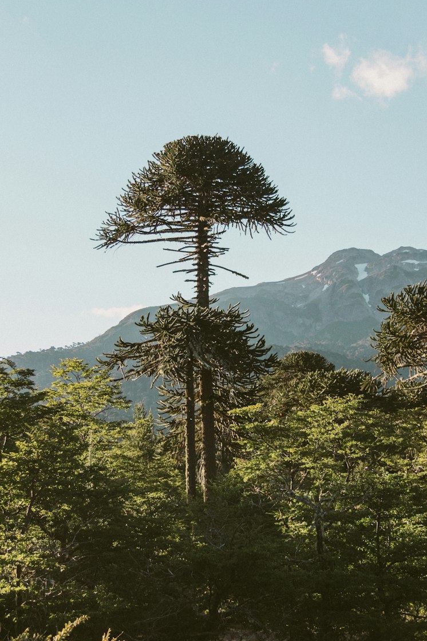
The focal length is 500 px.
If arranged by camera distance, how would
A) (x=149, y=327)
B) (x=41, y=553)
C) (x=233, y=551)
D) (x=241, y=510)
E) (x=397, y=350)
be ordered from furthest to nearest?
1. (x=397, y=350)
2. (x=149, y=327)
3. (x=241, y=510)
4. (x=233, y=551)
5. (x=41, y=553)

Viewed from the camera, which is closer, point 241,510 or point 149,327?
point 241,510

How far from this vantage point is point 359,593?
10818 millimetres

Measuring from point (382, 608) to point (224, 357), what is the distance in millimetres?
7612

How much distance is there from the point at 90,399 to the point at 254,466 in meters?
9.59

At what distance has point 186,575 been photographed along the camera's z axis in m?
11.3

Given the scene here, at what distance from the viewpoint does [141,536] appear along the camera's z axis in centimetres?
1108

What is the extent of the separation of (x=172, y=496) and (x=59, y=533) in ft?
13.4

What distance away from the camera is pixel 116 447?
2311 centimetres

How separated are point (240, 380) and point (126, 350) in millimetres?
3916

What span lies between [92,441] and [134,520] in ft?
28.7

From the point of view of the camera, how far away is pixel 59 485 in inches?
401

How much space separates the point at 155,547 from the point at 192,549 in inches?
31.2

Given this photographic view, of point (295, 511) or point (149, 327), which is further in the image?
point (149, 327)

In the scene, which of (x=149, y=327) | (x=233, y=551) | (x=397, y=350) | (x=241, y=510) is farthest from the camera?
(x=397, y=350)

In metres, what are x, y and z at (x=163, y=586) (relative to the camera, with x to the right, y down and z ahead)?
(-1.07, 5.63, 10.85)

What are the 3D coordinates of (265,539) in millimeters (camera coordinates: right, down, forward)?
(1128, 4778, 11220)

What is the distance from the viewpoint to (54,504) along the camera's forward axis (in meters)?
10.2

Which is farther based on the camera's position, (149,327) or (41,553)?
(149,327)

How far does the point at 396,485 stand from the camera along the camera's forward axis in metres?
11.8

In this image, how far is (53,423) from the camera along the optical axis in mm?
11643

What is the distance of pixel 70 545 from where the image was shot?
986 centimetres

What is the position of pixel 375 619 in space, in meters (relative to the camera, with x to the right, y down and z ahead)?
(3.29, 6.06, 10.51)
